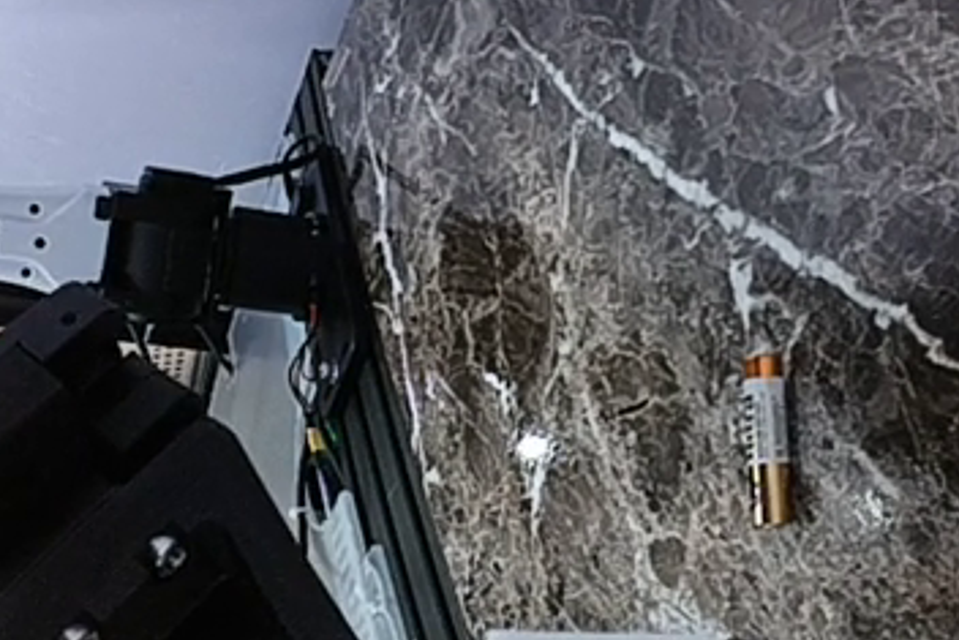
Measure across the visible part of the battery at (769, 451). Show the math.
True size ≈ 4.3 cm
Endpoints: (760, 352), (776, 526)
Size in pixels = √((776 − 760)² + (526 − 352)²) = 175 px
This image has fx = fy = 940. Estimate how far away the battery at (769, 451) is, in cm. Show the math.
Depth = focal length × true size / size in pixels = 940 × 4.3 / 175 = 23.1 cm
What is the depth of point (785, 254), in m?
0.239
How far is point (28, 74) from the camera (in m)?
0.610
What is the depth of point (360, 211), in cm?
53.5
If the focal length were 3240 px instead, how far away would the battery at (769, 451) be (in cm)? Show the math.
Depth = focal length × true size / size in pixels = 3240 × 4.3 / 175 = 79.6 cm
